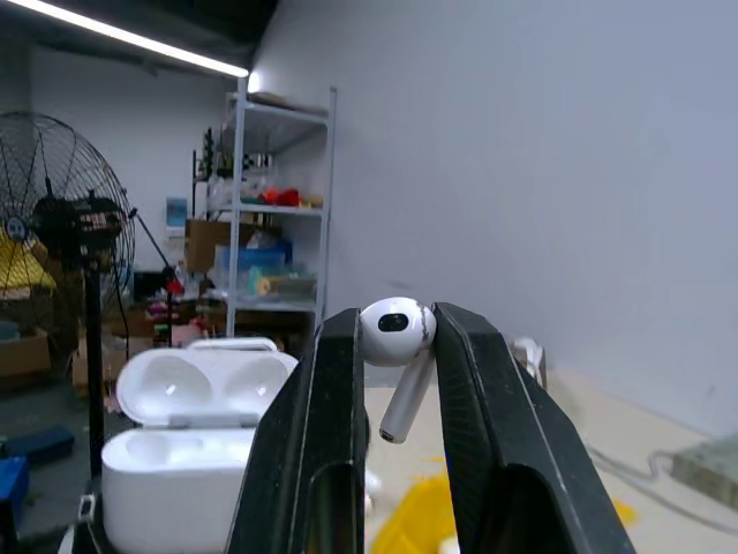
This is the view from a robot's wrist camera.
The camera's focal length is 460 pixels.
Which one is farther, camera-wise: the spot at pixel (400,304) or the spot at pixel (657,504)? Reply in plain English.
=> Looking at the spot at pixel (400,304) and the spot at pixel (657,504), the one further back is the spot at pixel (657,504).
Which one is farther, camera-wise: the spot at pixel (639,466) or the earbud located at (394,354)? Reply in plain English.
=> Looking at the spot at pixel (639,466) and the earbud located at (394,354), the one further back is the spot at pixel (639,466).
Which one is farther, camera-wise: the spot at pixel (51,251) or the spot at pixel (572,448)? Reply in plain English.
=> Looking at the spot at pixel (51,251) and the spot at pixel (572,448), the one further back is the spot at pixel (51,251).
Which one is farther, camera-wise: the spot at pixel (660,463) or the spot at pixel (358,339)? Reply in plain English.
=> Looking at the spot at pixel (660,463) and the spot at pixel (358,339), the one further back is the spot at pixel (660,463).
